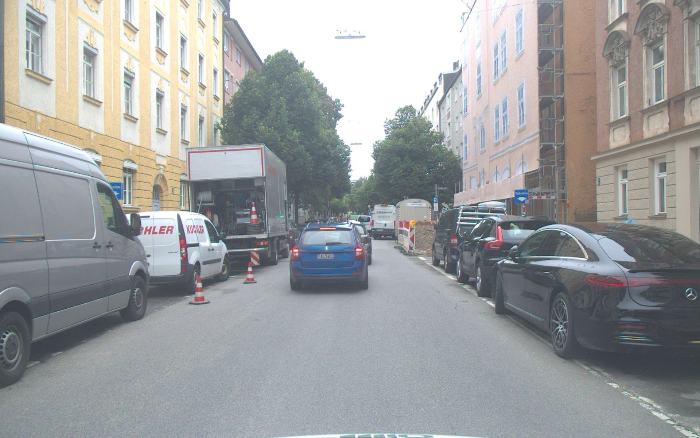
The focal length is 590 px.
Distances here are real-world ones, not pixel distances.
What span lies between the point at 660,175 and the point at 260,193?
44.5 ft

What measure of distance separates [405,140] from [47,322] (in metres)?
49.6

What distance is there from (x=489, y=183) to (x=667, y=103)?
1918cm

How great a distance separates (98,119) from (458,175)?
37.5 m

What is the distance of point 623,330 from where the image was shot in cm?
587

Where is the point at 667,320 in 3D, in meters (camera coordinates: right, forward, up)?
(3.07, 5.79, -0.99)

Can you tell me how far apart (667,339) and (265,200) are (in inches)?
590

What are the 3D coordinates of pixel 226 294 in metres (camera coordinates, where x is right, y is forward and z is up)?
(-2.79, 12.70, -1.63)

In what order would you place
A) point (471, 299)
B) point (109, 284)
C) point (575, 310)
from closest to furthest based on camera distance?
point (575, 310) < point (109, 284) < point (471, 299)

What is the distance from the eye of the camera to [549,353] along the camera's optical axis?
6.97m

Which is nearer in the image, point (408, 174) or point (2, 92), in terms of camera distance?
point (2, 92)

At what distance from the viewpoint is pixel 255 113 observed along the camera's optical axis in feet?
120

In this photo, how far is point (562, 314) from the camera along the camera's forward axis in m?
6.99

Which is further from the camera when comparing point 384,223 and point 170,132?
point 384,223

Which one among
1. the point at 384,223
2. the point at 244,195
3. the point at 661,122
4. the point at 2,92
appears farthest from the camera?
the point at 384,223

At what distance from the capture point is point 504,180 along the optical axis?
97.7ft

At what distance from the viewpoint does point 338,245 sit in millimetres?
12368

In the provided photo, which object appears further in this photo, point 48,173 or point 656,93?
point 656,93

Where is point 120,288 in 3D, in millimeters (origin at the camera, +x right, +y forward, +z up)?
(-3447, 8609, -1016)

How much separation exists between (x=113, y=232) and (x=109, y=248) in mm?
327

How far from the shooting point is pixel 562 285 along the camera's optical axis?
7.04 m

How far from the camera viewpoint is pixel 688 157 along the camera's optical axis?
1677cm

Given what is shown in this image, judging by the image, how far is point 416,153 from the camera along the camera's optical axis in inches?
2123
